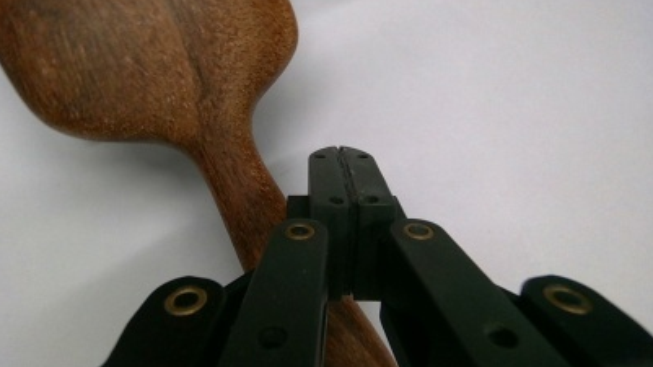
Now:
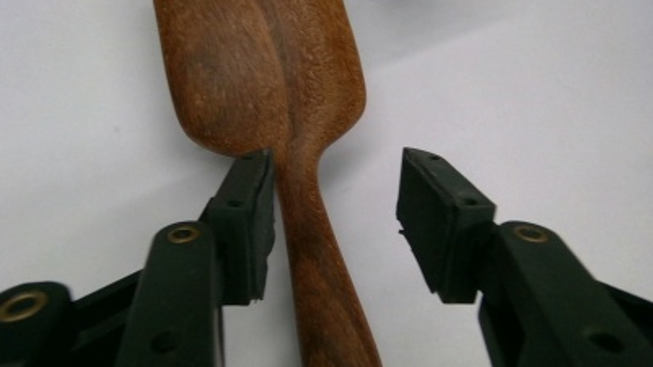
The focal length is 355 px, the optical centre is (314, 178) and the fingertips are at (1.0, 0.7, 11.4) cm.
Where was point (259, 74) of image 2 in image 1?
[131, 10]
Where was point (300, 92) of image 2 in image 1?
[199, 26]
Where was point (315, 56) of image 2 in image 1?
out of view
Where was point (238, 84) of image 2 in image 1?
[101, 31]
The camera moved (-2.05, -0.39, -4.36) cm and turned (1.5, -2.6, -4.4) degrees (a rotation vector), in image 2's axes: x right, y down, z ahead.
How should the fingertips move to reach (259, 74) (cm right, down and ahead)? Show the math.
In image 1: (131, 10)
Lens distortion: small
Without the rotation = (131, 10) rotated by (-1.5, 2.6, 4.4) degrees = (165, 12)
Disparity in x = 165 - 259 = -94 px
Pixels from centre = 165 - 314 = -149 px
Depth = (focal length * move right - pixels from centre * move ahead) / disparity = (355 * (-2.05) - (-149) * (-4.36)) / (-94) = (-727.75 - 649.64) / (-94) = -1377.39 / (-94) = 14.7 cm
Right of the camera = (x - centre x) * depth / focal length = (259 - 314) * 14.7 / 355 = -2.3 cm
Down from the camera = (y - centre y) * depth / focal length = (74 - 178) * 14.7 / 355 = -4.3 cm
From the fingertips = (right, down, depth) - fingertips = (-2.3, -4.3, 14.7) - (1.0, 0.7, 11.4) = (-3.3, -5.0, 3.3) cm
Would the fingertips close on that exact spot? no
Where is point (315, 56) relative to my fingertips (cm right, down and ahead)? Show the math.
In image 1: out of view, so can't triangulate
Depth: about 14.6 cm
Right of the camera = (x - centre x) * depth / focal length = (315 - 314) * 14.6 / 355 = 0.0 cm
Down from the camera = (y - centre y) * depth / focal length = (56 - 178) * 14.6 / 355 = -5.0 cm
From the fingertips = (right, down, depth) - fingertips = (0.0, -5.0, 14.6) - (1.0, 0.7, 11.4) = (-1.0, -5.7, 3.2) cm
Would the fingertips close on that exact spot? no
